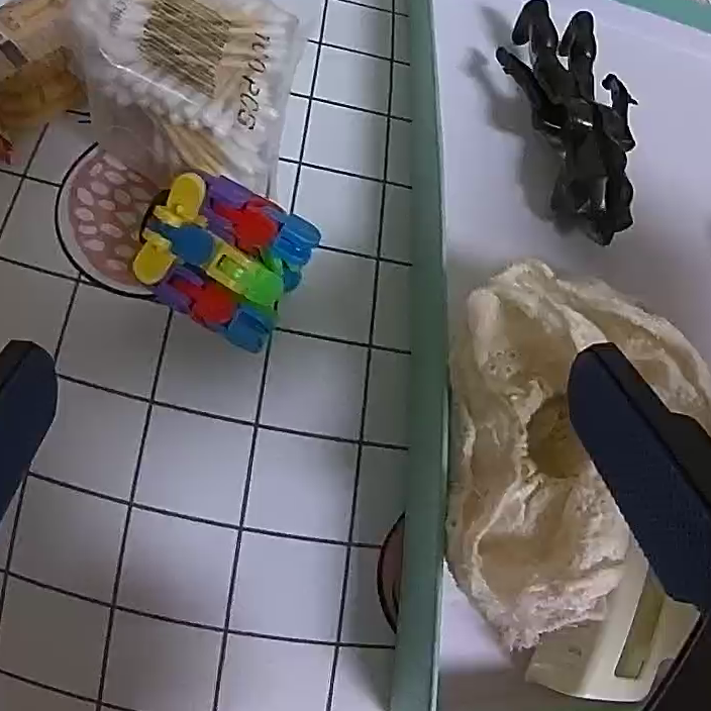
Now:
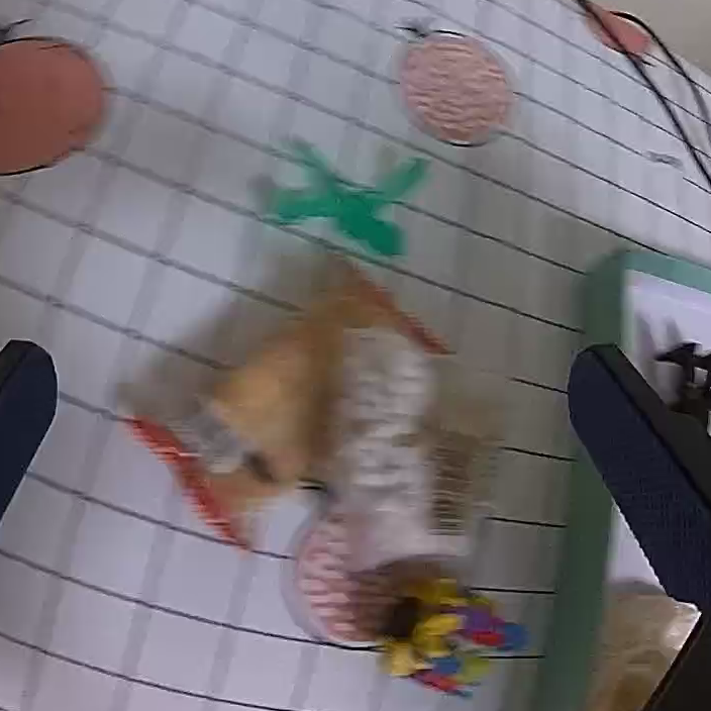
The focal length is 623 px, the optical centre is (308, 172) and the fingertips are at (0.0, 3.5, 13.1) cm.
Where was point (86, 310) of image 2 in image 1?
out of view
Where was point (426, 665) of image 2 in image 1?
[172, 251]
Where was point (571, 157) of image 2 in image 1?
out of view
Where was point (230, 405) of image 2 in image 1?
[0, 17]
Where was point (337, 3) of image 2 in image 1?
out of view
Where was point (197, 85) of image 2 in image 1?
out of view
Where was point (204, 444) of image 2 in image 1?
out of view
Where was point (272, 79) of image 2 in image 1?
out of view
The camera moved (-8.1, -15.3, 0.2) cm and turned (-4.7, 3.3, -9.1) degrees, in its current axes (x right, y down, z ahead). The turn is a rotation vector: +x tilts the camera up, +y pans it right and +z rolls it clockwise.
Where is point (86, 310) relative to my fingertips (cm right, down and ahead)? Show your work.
In image 1: out of view, so can't triangulate
Depth: about 19.6 cm
Right of the camera: about -7.5 cm
Down from the camera: about 4.6 cm
Offset = (right, down, depth) - fingertips = (-7.5, 4.6, 19.6) - (0.0, 3.5, 13.1) = (-7.5, 1.1, 6.5) cm
Between the fingers? no
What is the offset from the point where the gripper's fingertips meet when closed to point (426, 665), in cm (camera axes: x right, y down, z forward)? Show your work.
In image 1: (172, 251)
Lens distortion: too large to triangulate
Depth: about 14.7 cm
Right of the camera: about 3.7 cm
Down from the camera: about 15.4 cm
Offset = (right, down, depth) - fingertips = (3.7, 15.4, 14.7) - (0.0, 3.5, 13.1) = (3.7, 11.9, 1.6) cm
Between the fingers? no
